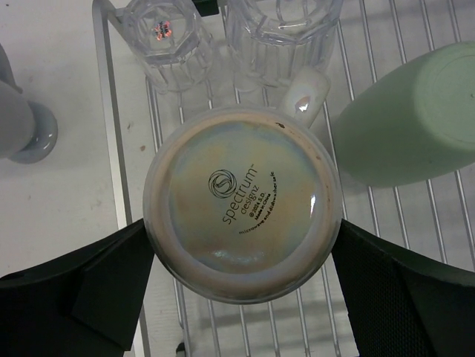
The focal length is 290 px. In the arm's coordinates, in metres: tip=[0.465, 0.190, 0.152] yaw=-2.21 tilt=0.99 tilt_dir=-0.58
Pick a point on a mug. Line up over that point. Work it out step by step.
Mug: at (243, 193)
Going straight down, the gripper lands at: (240, 218)
Gap right in the picture ≈ 0.003 m
Gap up in the picture ≈ 0.011 m
Picture right, in the arm's axes = (cos(yaw), sin(yaw)) = (cos(-2.21), sin(-2.21)) = (-0.597, -0.803)
Picture up, in the arm's axes = (-sin(yaw), cos(yaw)) = (0.803, -0.597)
Move = gap right × picture right + gap up × picture up = 0.003 × (-0.597, -0.803) + 0.011 × (0.803, -0.597) = (0.007, -0.009) m
Target = tip + move = (0.465, 0.190) + (0.007, -0.009) = (0.472, 0.181) m
Length of the move = √(0.007² + (-0.009)²) = 0.011 m
Lined up before moving (within 0.02 m)? 0.011 < 0.02, so yes
